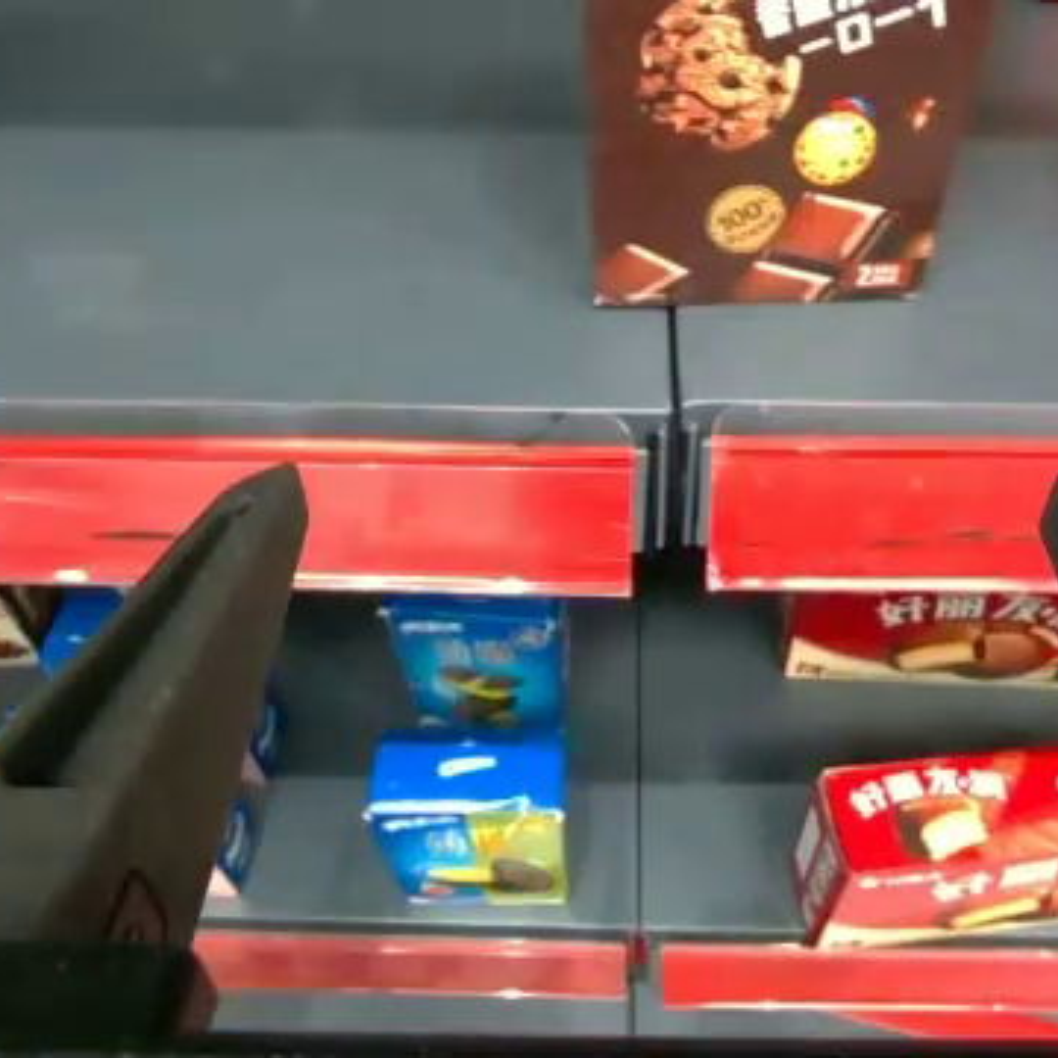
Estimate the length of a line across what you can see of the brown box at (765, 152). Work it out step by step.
Actual size ≈ 8.6 cm
Opposite edges: (595, 152), (953, 152)
Size in the image = 953 - 595 = 358 px
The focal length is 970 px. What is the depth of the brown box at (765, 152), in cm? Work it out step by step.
Distance from the camera = focal length * actual size / size in the image = 970 * 8.6 / 358 = 23.3 cm
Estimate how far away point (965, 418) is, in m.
0.24
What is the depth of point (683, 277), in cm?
25.7
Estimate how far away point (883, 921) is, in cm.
50.7
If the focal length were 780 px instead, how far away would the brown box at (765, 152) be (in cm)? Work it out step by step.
Distance from the camera = focal length * actual size / size in the image = 780 * 8.6 / 358 = 18.7 cm
